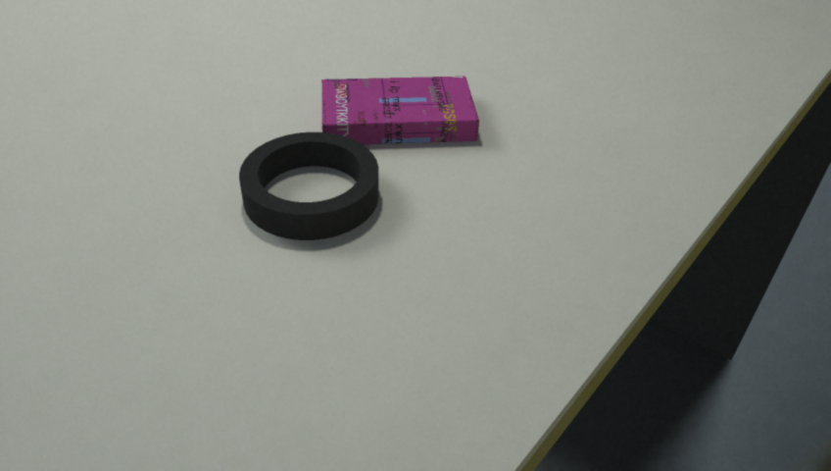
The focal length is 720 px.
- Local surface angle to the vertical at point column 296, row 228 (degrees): 0
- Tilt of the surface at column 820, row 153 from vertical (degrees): 0
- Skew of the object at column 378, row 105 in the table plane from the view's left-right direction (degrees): 6
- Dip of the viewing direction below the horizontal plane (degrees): 41
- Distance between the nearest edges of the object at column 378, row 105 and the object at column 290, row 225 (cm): 1.5
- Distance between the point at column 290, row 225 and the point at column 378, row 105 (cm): 16.0
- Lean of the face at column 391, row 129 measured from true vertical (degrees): 1
